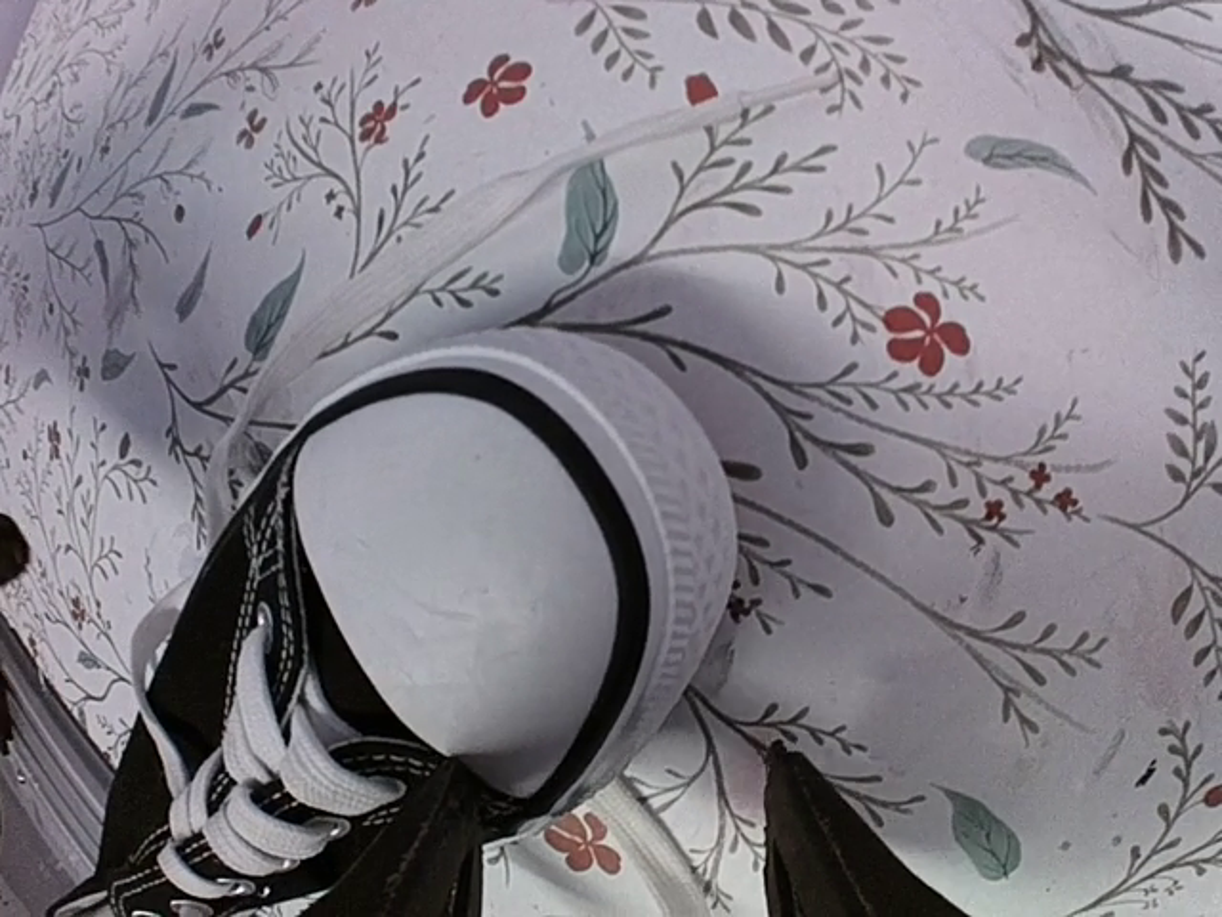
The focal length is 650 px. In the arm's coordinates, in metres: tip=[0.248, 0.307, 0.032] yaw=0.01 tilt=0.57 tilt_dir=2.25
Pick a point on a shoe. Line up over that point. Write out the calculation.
Shoe: pixel (302, 759)
Going straight down, the gripper lands at: (626, 783)
Gap right in the image ≈ -0.047 m
Gap up in the image ≈ 0.003 m
Image right, in the arm's axes = (cos(yaw), sin(yaw)) = (cos(0.01), sin(0.01)) = (1.000, 0.010)
Image up, in the arm's axes = (-sin(yaw), cos(yaw)) = (-0.010, 1.000)
Move = gap right × image right + gap up × image up = -0.047 × (1.000, 0.010) + 0.003 × (-0.010, 1.000) = (-0.047, 0.003) m
Target = tip + move = (0.248, 0.307) + (-0.047, 0.003) = (0.201, 0.310) m
Length of the move = √((-0.047)² + 0.003²) = 0.047 m
Lined up before the move (within 0.02 m)? 0.047 ≥ 0.02, so no
